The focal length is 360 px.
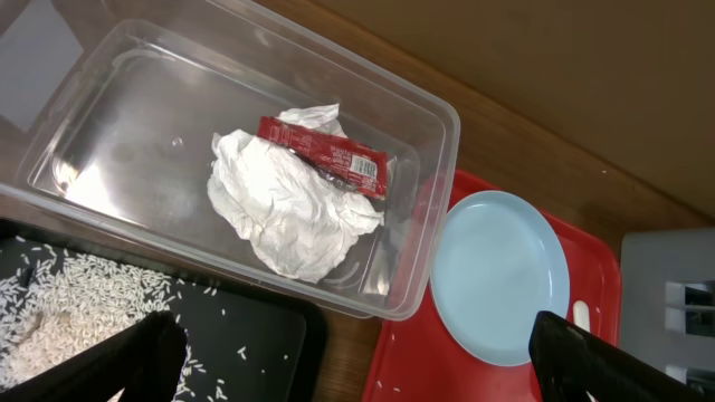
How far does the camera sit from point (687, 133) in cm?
43.0

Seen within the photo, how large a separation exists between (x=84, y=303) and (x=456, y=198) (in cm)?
35.6

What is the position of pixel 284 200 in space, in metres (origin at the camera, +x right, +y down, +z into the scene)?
(-0.064, -0.002, 0.314)

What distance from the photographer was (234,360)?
29.9 centimetres

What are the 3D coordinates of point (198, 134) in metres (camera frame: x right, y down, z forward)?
(-0.145, -0.061, 0.326)

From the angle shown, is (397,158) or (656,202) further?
(656,202)

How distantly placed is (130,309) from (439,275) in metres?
0.28

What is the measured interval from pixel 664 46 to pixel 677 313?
28.8 cm

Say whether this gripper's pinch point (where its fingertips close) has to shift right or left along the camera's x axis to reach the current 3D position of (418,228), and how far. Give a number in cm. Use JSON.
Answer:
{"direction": "right", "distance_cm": 5.1}

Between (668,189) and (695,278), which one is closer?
(695,278)

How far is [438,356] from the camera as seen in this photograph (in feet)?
1.19

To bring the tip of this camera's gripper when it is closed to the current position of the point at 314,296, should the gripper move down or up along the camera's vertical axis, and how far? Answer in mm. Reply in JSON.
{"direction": "down", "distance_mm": 29}

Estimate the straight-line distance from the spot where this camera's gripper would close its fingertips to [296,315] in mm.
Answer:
245

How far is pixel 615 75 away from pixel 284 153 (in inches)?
14.04

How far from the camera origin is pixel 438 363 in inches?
14.18

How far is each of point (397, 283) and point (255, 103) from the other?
0.21 metres

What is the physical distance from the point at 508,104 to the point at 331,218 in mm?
290

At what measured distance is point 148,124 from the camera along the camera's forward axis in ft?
1.03

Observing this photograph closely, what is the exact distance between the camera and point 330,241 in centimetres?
33.6

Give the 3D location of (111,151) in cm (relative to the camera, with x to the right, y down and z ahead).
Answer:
(-20.7, -4.3, 30.1)

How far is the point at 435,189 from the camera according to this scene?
293 millimetres

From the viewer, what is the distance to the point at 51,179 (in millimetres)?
283

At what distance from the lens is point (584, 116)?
1.476 feet

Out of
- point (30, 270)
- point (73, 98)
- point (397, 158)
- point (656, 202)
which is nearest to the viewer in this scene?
point (30, 270)

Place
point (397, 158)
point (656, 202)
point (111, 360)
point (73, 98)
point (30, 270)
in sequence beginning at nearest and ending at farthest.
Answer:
point (111, 360) < point (30, 270) < point (73, 98) < point (397, 158) < point (656, 202)

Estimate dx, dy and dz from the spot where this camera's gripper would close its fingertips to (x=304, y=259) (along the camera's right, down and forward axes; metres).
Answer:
(-0.047, 0.017, 0.225)

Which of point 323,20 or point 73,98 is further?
point 323,20
